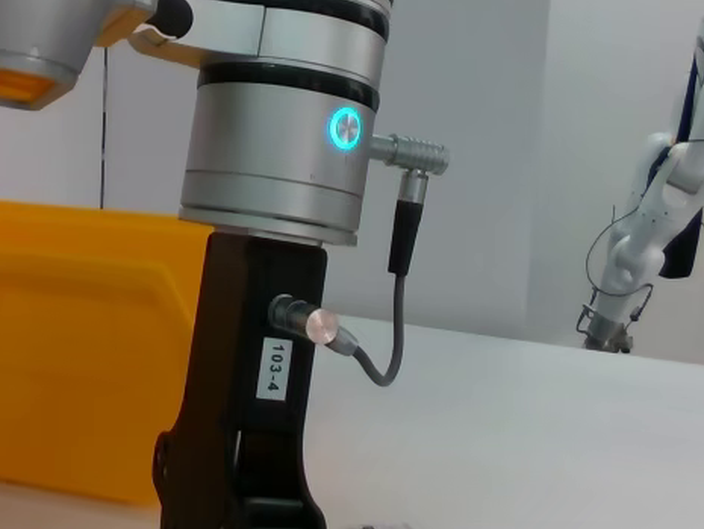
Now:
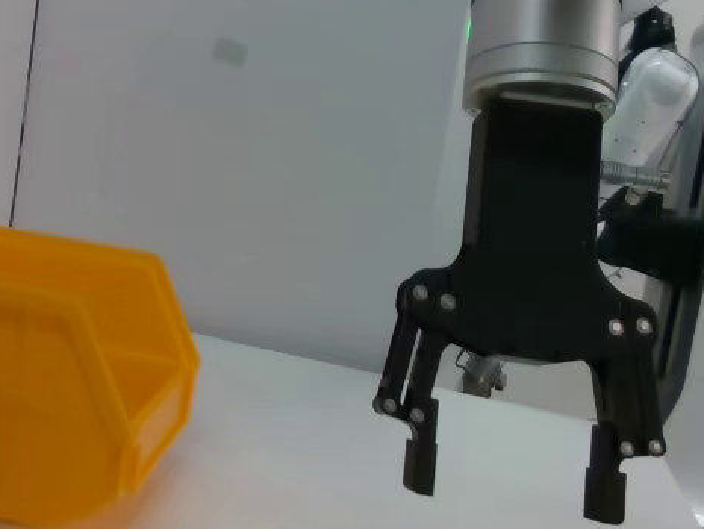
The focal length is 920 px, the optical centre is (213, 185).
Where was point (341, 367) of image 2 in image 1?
[451, 334]
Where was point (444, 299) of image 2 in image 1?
moved
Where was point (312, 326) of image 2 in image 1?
[417, 294]
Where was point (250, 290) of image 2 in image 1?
[349, 261]
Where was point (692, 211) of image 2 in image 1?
out of view
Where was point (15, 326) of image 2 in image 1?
[104, 300]
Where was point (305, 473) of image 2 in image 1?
[420, 441]
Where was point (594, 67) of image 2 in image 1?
moved
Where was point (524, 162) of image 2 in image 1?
moved
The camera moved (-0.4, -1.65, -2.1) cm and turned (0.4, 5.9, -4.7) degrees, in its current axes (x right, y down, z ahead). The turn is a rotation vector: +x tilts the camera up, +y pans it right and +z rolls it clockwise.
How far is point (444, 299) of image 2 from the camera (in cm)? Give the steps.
Match in image 1: it moved, so can't triangulate
Depth ≈ 30.1 cm
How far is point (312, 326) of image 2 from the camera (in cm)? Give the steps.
Match in image 1: (417, 294)
Lens distortion: small
Corrected for the turn = (417, 294) rotated by (-0.4, -5.9, 4.7) degrees = (310, 311)
Shift in y = 311 - 326 = -15 px
Pixels from centre = 311 - 185 = 126 px
Depth = (focal length × move down - pixels from centre × move ahead) / shift = (920 × (-1.65) - 126 × (-2.1)) / (-15) = (-1518 - (-264.6)) / (-15) = -1253.4 / (-15) = 83.6 cm
